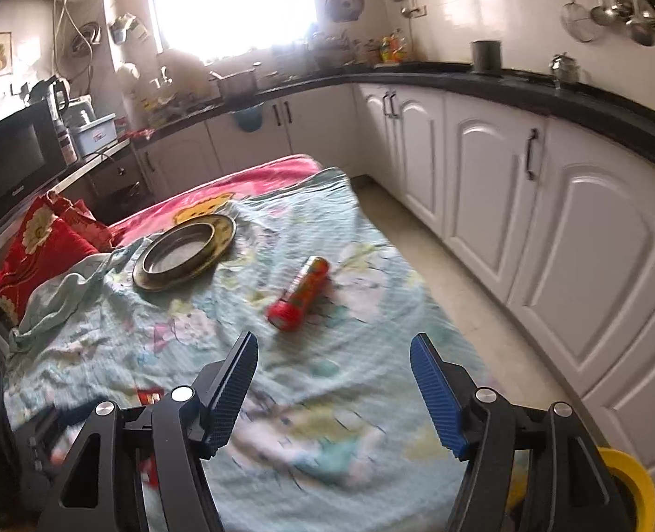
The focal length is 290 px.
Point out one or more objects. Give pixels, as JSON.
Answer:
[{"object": "red cushion", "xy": [44, 246]}]

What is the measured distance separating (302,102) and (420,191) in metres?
0.814

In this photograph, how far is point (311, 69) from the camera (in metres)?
1.661

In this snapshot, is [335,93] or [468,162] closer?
[468,162]

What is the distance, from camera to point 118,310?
346 millimetres

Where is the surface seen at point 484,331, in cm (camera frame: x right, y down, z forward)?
(52.6, 22.0, 83.5)

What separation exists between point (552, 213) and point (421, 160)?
2.079 ft

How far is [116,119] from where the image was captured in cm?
112.0

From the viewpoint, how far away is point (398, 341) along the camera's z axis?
0.251 meters

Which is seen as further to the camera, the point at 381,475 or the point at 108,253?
the point at 108,253

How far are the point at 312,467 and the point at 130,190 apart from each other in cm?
150.6

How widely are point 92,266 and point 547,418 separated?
636 mm

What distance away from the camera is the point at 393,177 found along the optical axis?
1.355 meters

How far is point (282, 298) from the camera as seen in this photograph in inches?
11.43

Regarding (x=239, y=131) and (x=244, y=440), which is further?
(x=239, y=131)

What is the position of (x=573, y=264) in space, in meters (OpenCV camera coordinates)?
(0.554, -0.004, 0.463)

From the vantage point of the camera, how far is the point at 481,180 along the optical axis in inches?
28.44

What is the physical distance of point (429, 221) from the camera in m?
1.139
